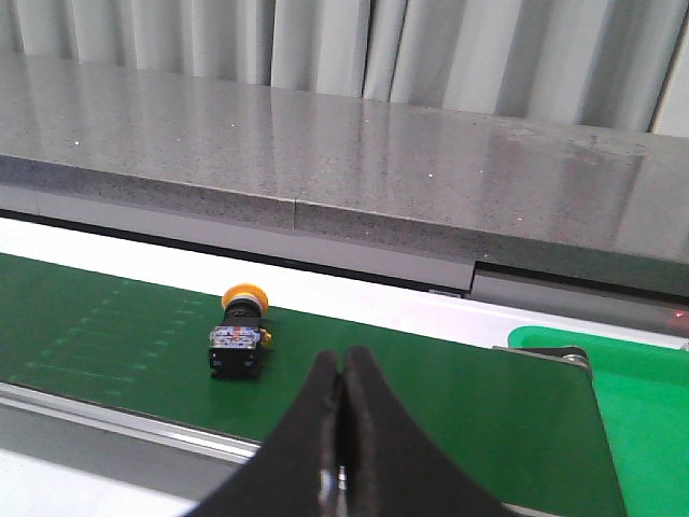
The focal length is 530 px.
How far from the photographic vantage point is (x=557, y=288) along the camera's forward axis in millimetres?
622

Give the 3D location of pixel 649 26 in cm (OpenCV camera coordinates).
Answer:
(59.4, -42.2, 102.8)

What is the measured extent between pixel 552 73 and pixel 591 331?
69.9cm

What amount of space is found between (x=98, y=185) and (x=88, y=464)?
1.278 feet

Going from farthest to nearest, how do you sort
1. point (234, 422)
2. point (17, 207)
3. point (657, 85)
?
point (657, 85)
point (17, 207)
point (234, 422)

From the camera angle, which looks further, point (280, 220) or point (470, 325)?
point (280, 220)

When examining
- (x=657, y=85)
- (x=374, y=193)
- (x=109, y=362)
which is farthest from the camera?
(x=657, y=85)

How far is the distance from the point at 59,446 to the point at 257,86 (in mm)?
962

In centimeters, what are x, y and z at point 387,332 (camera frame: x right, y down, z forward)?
(3.9, 7.3, 45.1)

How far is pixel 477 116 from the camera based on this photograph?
111.7 centimetres

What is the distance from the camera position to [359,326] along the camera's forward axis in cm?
45.5

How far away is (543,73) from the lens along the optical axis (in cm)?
111.9

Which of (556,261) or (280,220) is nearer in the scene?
(556,261)

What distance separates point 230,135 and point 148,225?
0.223 metres

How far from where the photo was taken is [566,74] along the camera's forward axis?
1097mm

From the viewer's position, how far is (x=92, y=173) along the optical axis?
0.672m

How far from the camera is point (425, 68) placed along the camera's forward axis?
115.2 centimetres

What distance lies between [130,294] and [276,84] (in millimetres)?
857

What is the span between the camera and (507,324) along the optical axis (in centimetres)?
60.4

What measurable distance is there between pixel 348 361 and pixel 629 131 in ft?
3.888

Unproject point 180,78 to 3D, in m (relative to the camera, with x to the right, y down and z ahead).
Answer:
(-0.366, -0.382, 1.214)

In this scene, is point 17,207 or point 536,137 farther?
point 536,137

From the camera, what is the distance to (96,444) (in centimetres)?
39.3
